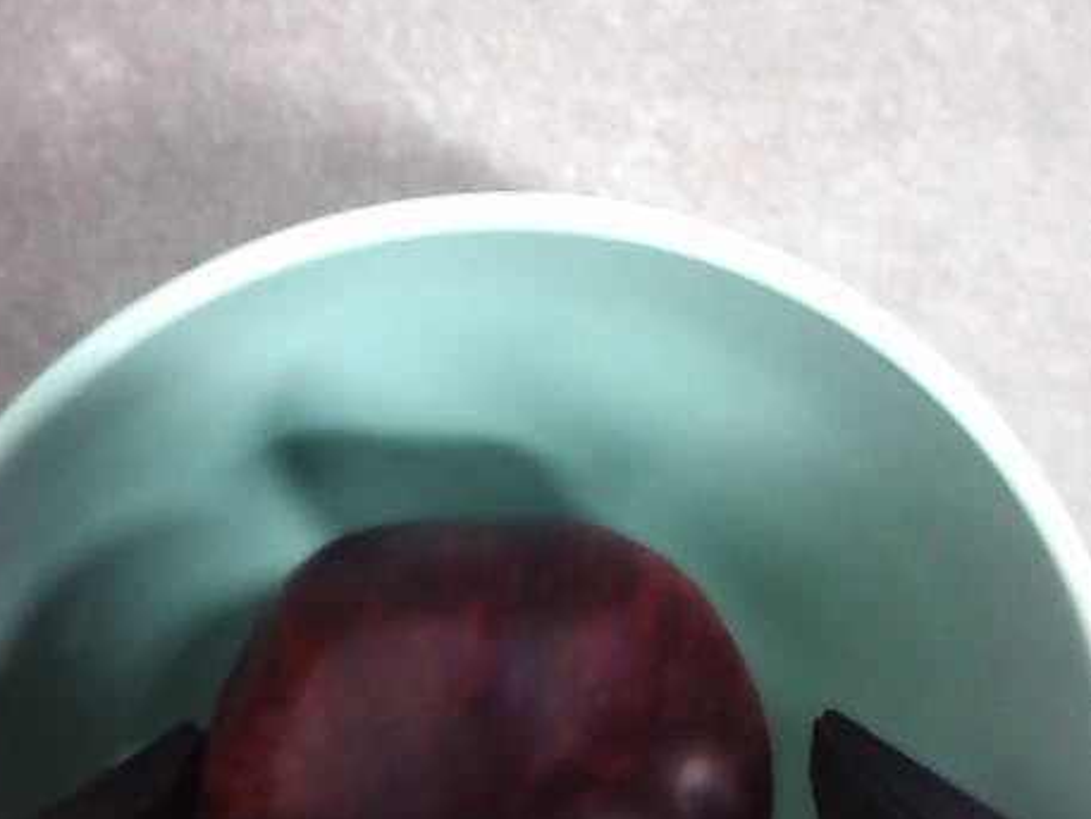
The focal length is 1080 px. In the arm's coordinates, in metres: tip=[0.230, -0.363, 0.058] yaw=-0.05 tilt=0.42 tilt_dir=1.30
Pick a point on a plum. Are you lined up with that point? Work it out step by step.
Plum: pixel (485, 798)
Spot straight below the gripper: (523, 749)
Gap right in the picture ≈ -0.006 m
Gap up in the picture ≈ 0.002 m
Picture right, in the arm's axes = (cos(yaw), sin(yaw)) = (cos(-0.05), sin(-0.05)) = (0.999, -0.050)
Picture up, in the arm's axes = (-sin(yaw), cos(yaw)) = (0.050, 0.999)
Move = gap right * picture right + gap up * picture up = -0.006 * (0.999, -0.050) + 0.002 * (0.050, 0.999) = (-0.006, 0.002) m
New position = tip + move = (0.230, -0.363) + (-0.006, 0.002) = (0.224, -0.361) m
Distance to move = sqrt((-0.006)^2 + 0.002^2) = 0.006 m
Lined up (within 0.02 m)? 0.006 < 0.02, so yes
